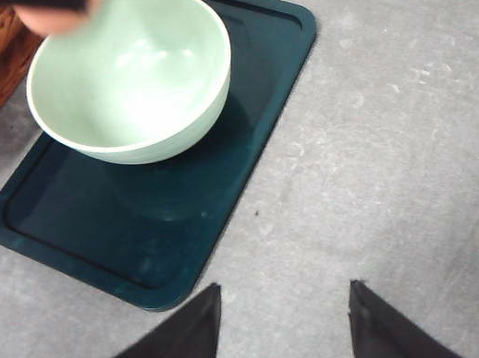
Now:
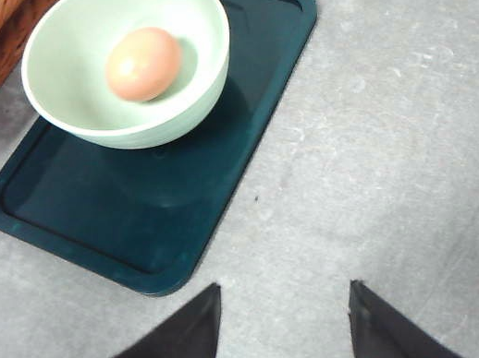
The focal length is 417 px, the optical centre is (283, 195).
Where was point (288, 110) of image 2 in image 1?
[288, 125]
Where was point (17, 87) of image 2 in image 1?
[22, 103]
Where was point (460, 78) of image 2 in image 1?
[457, 94]
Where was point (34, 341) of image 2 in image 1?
[35, 356]
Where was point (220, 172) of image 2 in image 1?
[221, 186]
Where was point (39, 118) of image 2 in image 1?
[42, 134]
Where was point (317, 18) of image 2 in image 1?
[317, 36]
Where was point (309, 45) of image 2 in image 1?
[308, 62]
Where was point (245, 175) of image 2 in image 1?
[246, 190]
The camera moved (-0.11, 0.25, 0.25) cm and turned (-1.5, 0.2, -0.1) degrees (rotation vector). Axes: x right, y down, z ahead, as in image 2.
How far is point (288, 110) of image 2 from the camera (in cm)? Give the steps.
Match in image 1: (288, 125)
Lens distortion: small
With the camera's turn undone = (288, 125) rotated by (1.5, -0.2, 0.1) degrees = (287, 114)
Shift in y = 114 - 110 = 4 px, too small to triangulate
Depth by eye ≈ 31.5 cm
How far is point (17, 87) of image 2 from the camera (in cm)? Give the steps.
Match in image 1: (22, 103)
Lens distortion: small
With the camera's turn undone = (22, 103) rotated by (1.5, -0.2, 0.1) degrees = (19, 91)
Shift in y = 91 - 87 = 4 px, too small to triangulate
Depth by eye ≈ 34.2 cm
